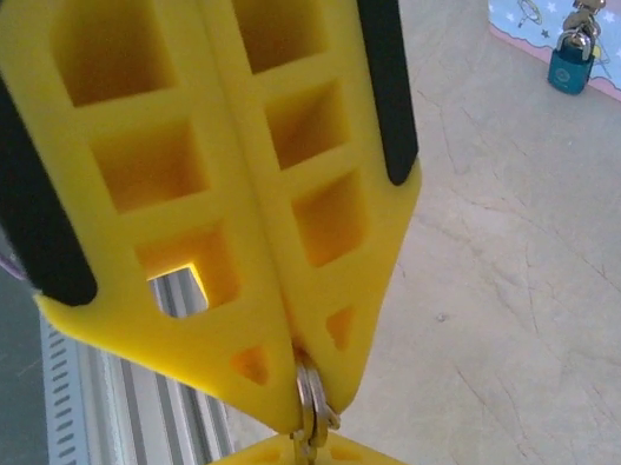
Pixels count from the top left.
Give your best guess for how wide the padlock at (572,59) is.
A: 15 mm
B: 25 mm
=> B
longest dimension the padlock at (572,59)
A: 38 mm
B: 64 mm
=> A
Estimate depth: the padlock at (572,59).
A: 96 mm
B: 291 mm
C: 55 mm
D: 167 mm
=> B
